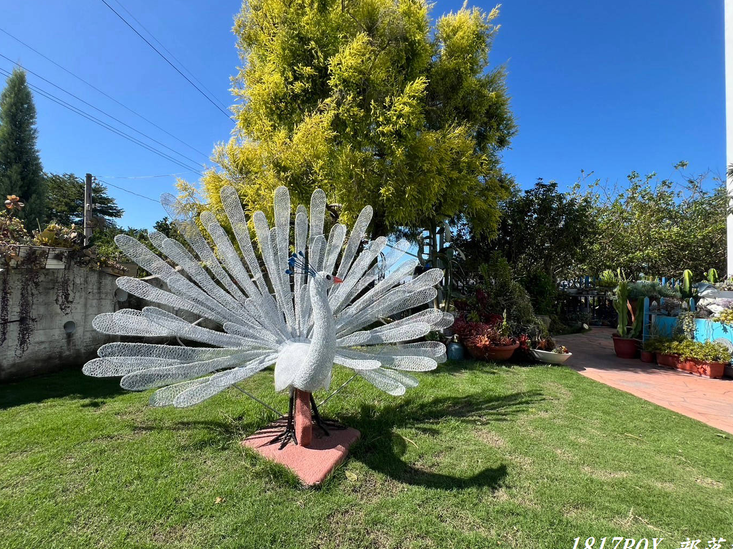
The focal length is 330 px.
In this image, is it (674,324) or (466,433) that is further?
(674,324)

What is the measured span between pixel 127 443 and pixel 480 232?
746cm

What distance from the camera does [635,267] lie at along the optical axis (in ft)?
41.2

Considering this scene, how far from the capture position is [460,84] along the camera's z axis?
7.26m

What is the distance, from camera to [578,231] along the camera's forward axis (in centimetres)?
968

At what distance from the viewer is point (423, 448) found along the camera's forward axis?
2689 mm

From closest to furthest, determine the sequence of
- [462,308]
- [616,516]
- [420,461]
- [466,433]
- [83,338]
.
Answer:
[616,516]
[420,461]
[466,433]
[83,338]
[462,308]

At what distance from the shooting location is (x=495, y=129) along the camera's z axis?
7.74 meters

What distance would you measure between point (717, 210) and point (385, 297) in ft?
52.8

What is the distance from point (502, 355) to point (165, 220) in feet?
48.2

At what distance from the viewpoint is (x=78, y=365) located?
4658 mm

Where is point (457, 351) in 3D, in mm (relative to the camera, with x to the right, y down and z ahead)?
(1649, 1408, 6063)

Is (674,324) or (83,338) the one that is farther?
(674,324)

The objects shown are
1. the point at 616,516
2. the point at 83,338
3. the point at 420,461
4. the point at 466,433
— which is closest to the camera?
the point at 616,516

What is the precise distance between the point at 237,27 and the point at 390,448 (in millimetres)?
8148

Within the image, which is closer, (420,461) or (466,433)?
(420,461)

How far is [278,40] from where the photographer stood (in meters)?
5.94

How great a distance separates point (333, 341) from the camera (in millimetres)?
1851

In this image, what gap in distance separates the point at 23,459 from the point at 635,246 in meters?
15.7

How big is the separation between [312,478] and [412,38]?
288 inches

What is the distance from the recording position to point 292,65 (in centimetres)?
609

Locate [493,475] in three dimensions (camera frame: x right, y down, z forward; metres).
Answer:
(0.90, 1.43, 2.36)

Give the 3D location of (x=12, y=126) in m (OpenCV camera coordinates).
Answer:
(-15.56, -6.49, 14.18)
